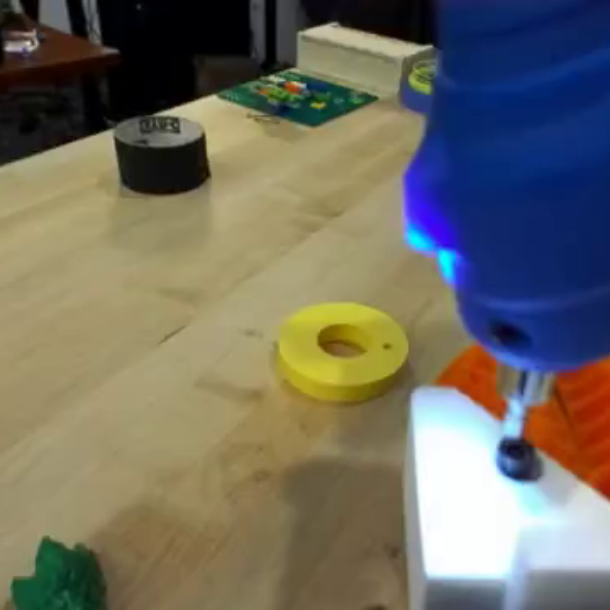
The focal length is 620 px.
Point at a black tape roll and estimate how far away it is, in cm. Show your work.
Position in the image: (160, 143)
Opposite edges: (119, 160), (206, 148)
Size in the image = √((206 - 119)² + (160 - 148)²) = 88 px
True size ≈ 8.1 cm
Depth = focal length × true size / size in the image = 620 × 8.1 / 88 = 57.1 cm
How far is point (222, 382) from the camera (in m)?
0.401
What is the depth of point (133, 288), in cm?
47.2
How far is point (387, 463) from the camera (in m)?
0.362
